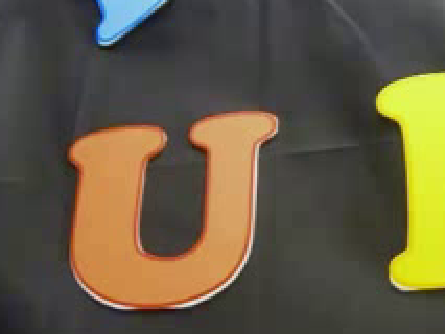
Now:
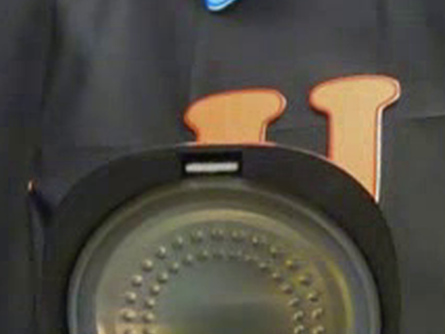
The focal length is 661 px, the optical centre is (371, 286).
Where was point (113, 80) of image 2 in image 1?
[3, 115]
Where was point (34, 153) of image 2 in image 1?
out of view
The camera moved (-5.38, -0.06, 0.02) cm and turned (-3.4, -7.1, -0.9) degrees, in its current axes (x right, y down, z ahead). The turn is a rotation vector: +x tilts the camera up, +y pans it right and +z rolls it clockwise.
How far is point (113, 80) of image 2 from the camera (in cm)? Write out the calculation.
Same point in image 1: (3, 115)
Lens distortion: too large to triangulate
Depth: about 95.3 cm
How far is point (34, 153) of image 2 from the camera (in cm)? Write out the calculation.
Same point in image 1: out of view, so can't triangulate
Depth: about 95.5 cm
